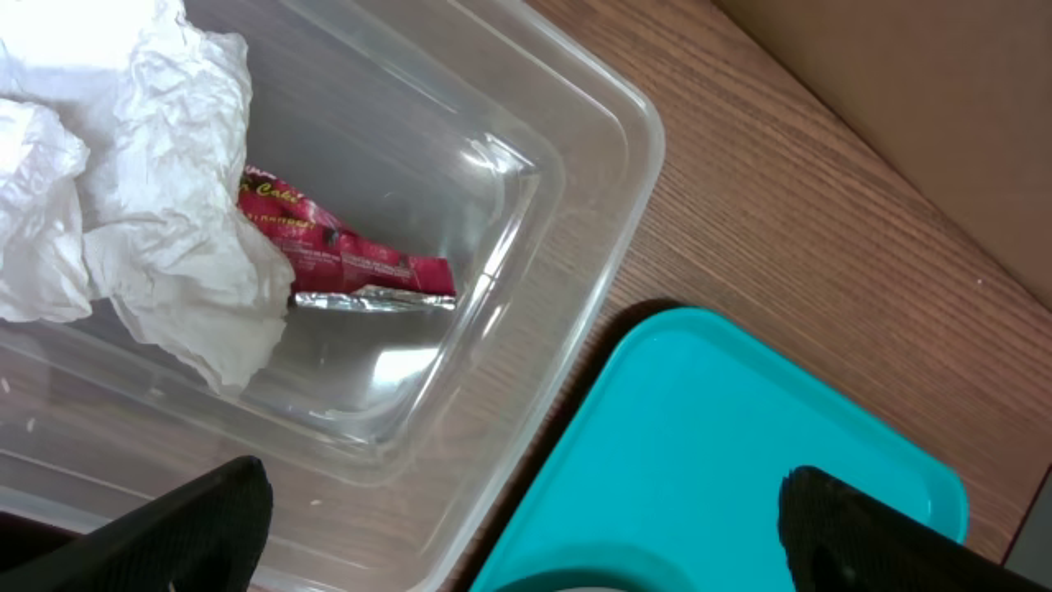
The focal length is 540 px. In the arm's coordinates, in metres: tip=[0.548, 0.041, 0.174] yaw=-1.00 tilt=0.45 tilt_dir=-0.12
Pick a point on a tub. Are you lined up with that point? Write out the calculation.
Tub: at (633, 140)
Where the gripper would land: (421, 327)
Gap right in the picture ≈ 0.059 m
Gap up in the picture ≈ 0.075 m
Picture right, in the arm's axes = (cos(yaw), sin(yaw)) = (cos(-1.00), sin(-1.00)) = (0.540, -0.841)
Picture up, in the arm's axes = (-sin(yaw), cos(yaw)) = (0.841, 0.540)
Move = gap right × picture right + gap up × picture up = 0.059 × (0.540, -0.841) + 0.075 × (0.841, 0.540) = (0.095, -0.009) m
New position = tip + move = (0.548, 0.041) + (0.095, -0.009) = (0.643, 0.032) m
Length of the move = √(0.095² + (-0.009)²) = 0.095 m
Lined up (within 0.02 m)? 0.095 ≥ 0.02, so no
